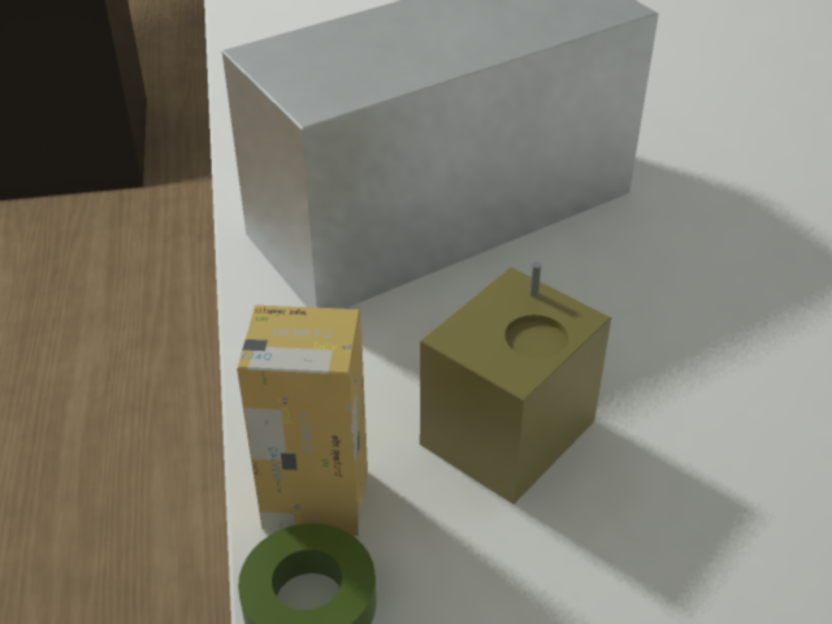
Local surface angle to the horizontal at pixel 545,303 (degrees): 0 degrees
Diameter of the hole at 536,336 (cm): 3.1 cm
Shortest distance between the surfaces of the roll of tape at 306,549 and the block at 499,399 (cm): 7.6 cm
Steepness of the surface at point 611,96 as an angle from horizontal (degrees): 90 degrees
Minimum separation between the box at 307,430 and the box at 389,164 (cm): 11.4 cm
